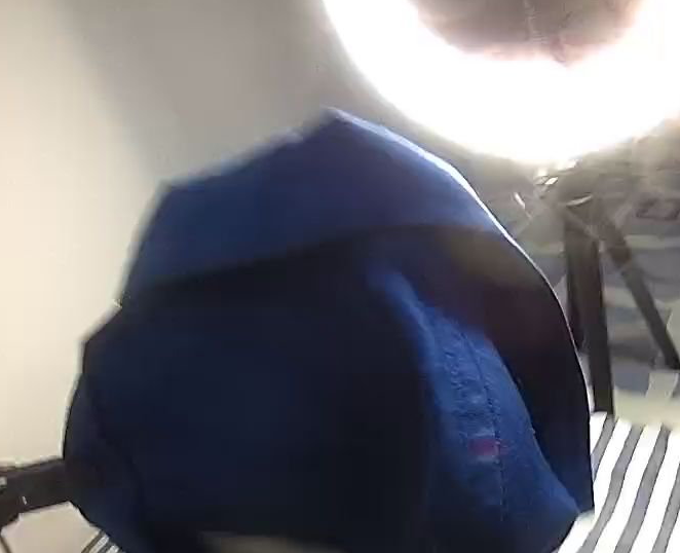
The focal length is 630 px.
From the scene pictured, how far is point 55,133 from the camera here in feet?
2.126

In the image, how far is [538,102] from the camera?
1.347 feet

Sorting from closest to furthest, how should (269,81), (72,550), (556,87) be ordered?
1. (556,87)
2. (72,550)
3. (269,81)

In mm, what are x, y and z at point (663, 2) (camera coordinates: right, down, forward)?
(180, -176, 325)

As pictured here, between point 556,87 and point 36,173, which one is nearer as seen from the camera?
point 556,87

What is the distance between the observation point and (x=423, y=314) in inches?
4.53

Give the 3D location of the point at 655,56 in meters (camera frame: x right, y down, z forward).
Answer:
(0.184, -0.146, 0.344)

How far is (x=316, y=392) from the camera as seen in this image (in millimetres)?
123

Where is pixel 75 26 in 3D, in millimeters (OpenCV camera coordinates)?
(-316, -296, 653)

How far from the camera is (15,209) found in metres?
0.620

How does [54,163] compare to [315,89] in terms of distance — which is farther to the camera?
[315,89]

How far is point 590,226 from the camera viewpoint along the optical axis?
0.431 meters

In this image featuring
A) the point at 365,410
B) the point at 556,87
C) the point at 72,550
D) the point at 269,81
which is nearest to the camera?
the point at 365,410

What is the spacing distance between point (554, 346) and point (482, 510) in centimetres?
4.4

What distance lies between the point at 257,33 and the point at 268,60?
0.136 feet

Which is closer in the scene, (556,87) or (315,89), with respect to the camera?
(556,87)

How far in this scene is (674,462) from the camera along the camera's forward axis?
36.2 cm

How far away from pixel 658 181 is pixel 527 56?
0.525m

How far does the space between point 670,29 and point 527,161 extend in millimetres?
134

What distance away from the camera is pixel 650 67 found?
13.79 inches

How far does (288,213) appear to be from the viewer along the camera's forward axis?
124mm

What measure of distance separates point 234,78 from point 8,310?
0.397 m

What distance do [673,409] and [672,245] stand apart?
0.293m
